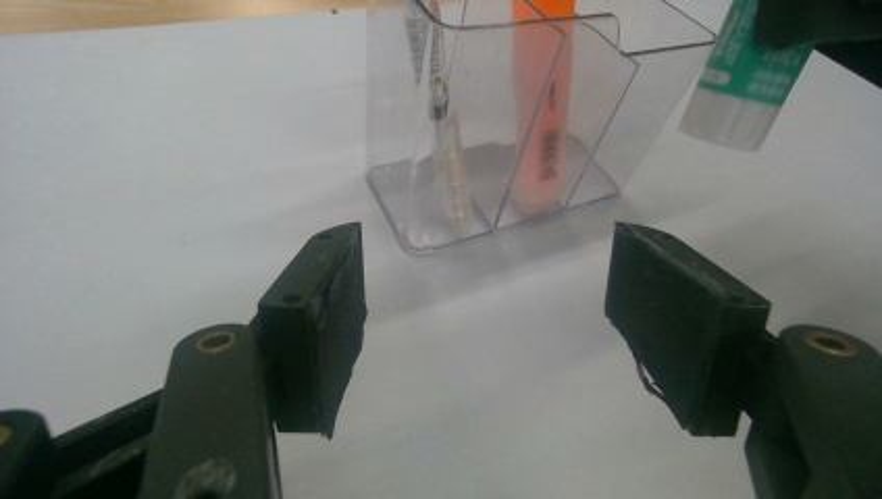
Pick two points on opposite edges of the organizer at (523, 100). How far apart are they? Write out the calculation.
True span ≈ 13.1 cm
Edge pixels: (367, 126), (660, 126)
Apparent span = 660 - 367 = 293 px
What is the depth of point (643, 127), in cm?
19.8
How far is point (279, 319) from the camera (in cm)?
6.9
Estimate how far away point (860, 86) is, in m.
0.38
